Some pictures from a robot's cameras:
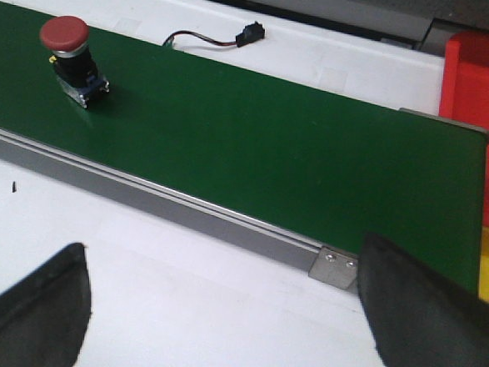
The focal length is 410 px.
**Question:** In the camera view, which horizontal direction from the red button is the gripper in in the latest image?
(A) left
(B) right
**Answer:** (B)

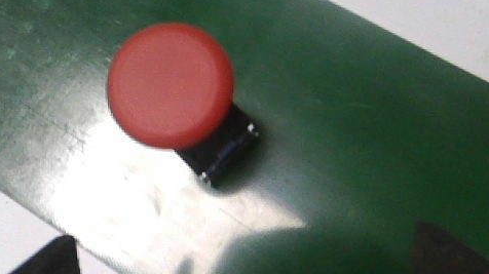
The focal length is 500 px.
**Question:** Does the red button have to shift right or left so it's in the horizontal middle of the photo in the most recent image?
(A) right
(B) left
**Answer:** (A)

